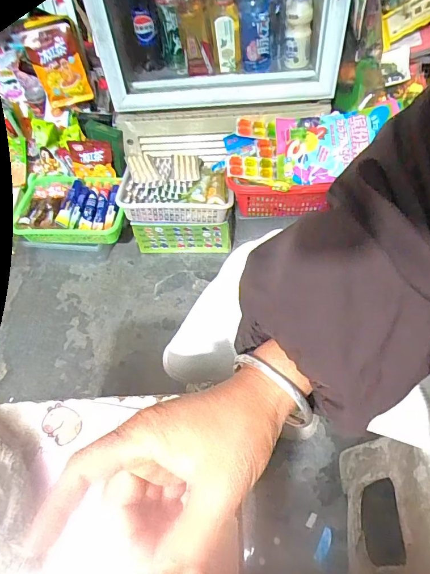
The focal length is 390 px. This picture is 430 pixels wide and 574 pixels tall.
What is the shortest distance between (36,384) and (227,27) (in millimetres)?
882

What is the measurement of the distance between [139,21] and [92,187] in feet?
1.266

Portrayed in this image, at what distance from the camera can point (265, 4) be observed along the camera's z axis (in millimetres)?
831

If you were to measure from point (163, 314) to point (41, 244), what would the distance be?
356 mm

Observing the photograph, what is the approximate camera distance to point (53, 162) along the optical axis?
3.209 feet

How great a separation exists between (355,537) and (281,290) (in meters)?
0.501

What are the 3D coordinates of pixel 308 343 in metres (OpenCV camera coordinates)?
(0.053, 0.033, 0.222)

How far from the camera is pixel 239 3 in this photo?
826mm

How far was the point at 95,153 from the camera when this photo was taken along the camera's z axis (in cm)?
95.0

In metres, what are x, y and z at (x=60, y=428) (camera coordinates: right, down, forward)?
(-0.135, 0.123, 0.337)

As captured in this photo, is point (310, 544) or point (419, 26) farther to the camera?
point (419, 26)

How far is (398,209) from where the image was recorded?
0.253 meters

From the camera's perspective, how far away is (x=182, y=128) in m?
0.932

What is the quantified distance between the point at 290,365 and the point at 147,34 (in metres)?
0.920

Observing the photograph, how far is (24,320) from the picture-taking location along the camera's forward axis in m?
0.915

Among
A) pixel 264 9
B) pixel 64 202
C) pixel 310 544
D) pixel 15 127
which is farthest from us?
pixel 15 127

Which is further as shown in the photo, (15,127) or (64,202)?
(15,127)

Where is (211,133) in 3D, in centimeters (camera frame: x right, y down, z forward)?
(-0.7, -37.1, 93.5)

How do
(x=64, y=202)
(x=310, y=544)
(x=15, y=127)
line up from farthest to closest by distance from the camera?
(x=15, y=127), (x=64, y=202), (x=310, y=544)

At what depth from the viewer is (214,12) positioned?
84.8 cm

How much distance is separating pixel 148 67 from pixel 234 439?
941mm

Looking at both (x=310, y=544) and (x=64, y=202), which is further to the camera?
(x=64, y=202)

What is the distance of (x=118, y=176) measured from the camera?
38.59 inches
